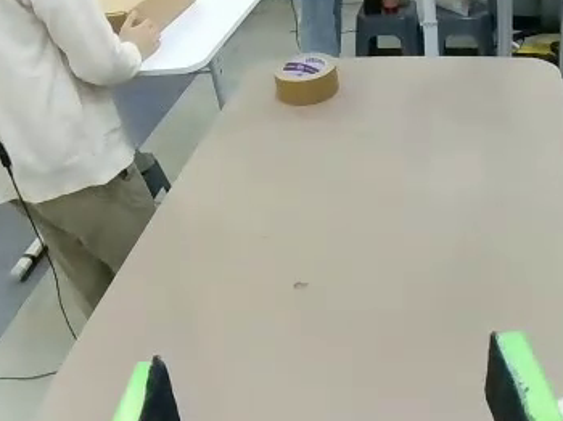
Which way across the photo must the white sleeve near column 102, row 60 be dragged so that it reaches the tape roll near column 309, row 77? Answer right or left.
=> right
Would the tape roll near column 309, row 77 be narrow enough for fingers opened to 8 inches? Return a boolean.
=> true
